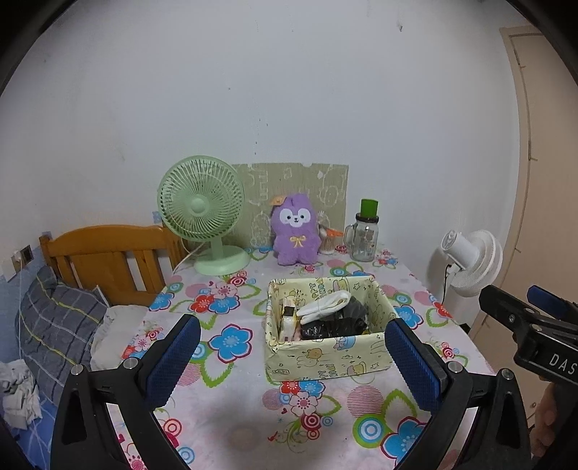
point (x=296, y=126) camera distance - 61.3 cm.
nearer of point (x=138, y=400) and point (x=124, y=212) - Point (x=138, y=400).
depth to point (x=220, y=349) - 35.7 cm.
